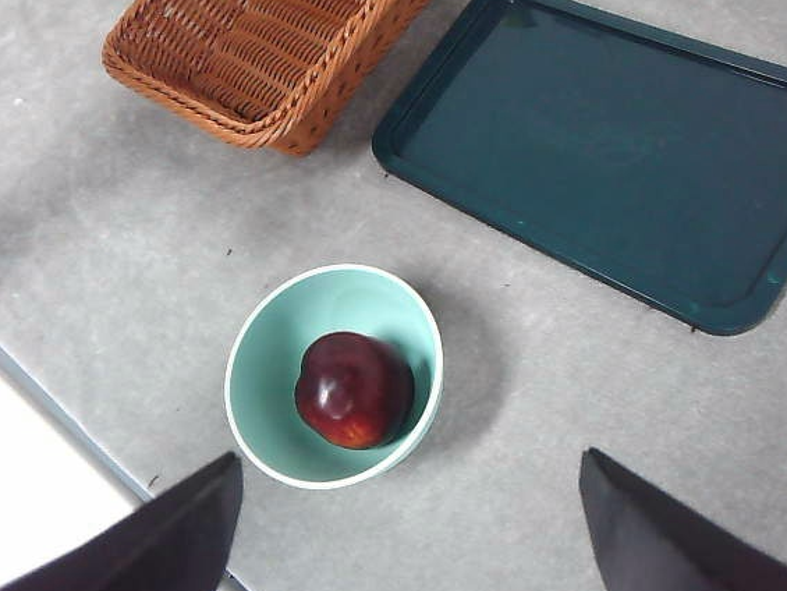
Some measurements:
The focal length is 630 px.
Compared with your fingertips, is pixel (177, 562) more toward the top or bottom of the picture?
bottom

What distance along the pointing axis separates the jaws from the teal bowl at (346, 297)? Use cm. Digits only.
24.3

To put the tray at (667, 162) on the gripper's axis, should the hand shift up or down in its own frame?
up

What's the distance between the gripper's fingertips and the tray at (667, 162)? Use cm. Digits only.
31.1

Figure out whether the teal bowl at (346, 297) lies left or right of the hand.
left

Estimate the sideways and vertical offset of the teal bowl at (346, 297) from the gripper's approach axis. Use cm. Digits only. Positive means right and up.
-3.8, -4.8

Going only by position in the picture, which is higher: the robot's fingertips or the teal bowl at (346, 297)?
the teal bowl at (346, 297)

